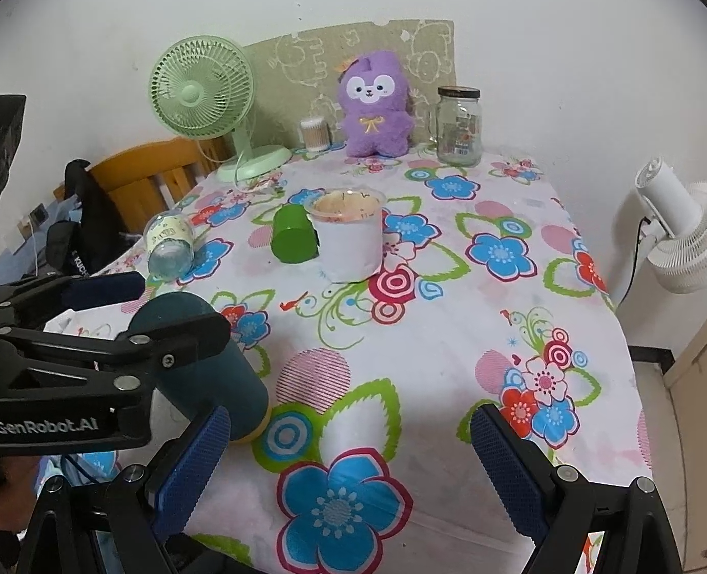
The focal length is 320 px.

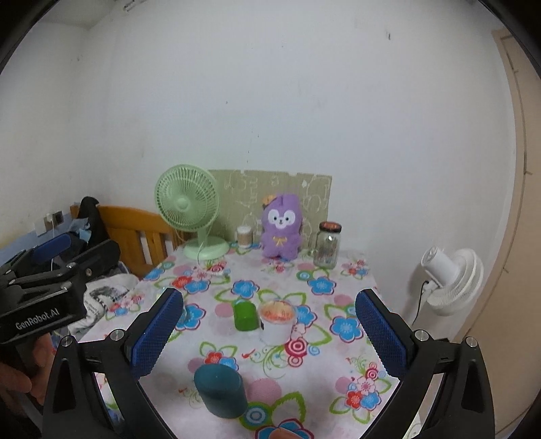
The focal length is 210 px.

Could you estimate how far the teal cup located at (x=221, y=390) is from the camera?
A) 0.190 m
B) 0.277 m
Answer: A
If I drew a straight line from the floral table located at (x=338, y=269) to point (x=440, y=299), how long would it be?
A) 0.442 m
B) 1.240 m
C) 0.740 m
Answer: A
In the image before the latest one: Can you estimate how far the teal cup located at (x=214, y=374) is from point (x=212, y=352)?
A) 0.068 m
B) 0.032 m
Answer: B
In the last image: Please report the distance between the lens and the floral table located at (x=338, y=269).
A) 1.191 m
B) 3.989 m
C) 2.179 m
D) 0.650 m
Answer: D
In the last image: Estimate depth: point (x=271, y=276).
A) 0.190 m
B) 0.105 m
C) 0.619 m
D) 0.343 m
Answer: C
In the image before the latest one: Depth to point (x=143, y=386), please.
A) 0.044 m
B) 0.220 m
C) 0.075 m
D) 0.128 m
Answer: C
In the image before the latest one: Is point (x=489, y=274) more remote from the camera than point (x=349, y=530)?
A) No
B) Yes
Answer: B
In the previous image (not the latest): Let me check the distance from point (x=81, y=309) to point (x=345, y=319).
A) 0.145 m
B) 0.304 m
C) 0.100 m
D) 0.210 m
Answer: D
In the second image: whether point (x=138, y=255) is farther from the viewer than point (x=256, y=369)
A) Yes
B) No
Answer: A
